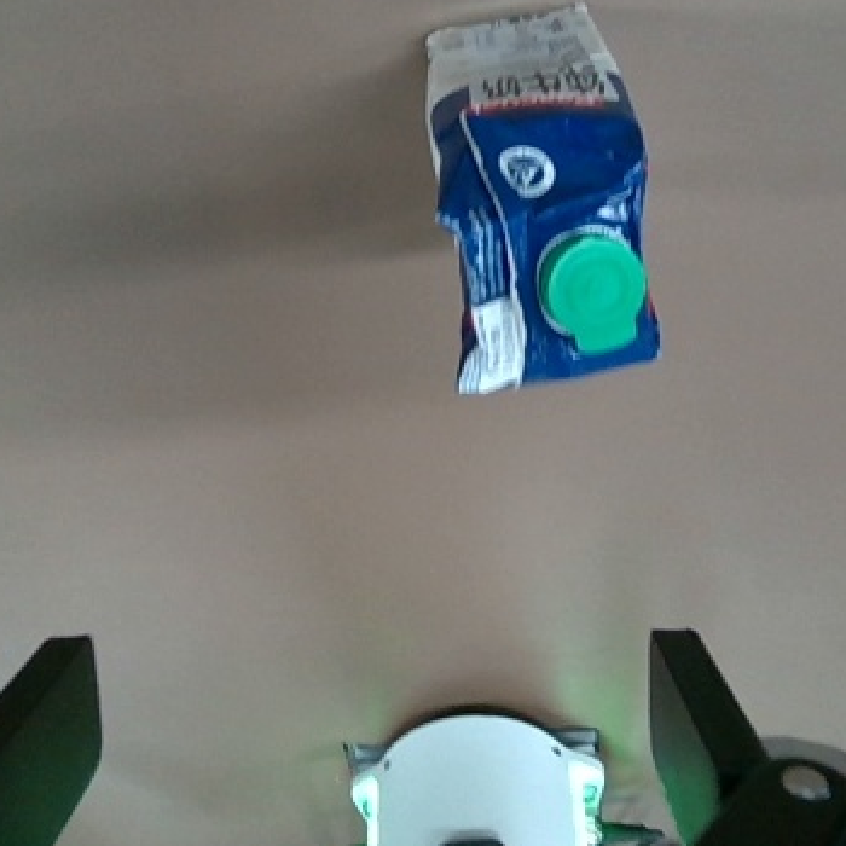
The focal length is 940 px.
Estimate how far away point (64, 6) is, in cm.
43.5
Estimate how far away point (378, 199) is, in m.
0.48
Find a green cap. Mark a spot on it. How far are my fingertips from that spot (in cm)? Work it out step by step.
Where the fingertips would meet: pixel (374, 646), depth: about 16.4 cm
Green cap: pixel (588, 276), depth: about 28.2 cm
Forward = object depth - fingertip depth = 28.2 - 16.4 = 11.8 cm
Right of the fingertips: about 5.7 cm
Down from the fingertips: about -6.9 cm
Total distance = sqrt(forward^2 + right^2 + down^2) = sqrt(11.8^2 + 5.7^2 + (-6.9)^2) = 14.8 cm
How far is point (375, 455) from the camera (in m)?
0.56
